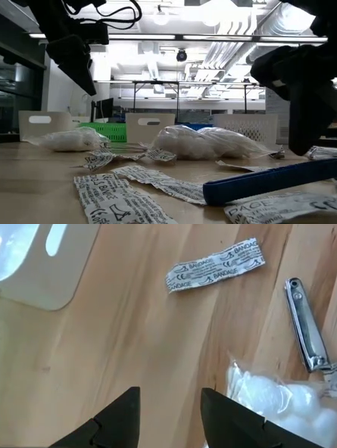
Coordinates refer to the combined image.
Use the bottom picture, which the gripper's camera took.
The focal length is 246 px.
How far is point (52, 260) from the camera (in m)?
0.197
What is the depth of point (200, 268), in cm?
22.2
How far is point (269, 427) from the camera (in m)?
0.069
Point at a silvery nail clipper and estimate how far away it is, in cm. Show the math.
Location: (305, 324)
Opposite edges: (292, 277), (318, 369)
Apparent size = √((318 - 292)² + (369 - 277)²) = 96 px
True size ≈ 7.8 cm
Depth = focal length · true size / apparent size = 246 · 7.8 / 96 = 20.0 cm
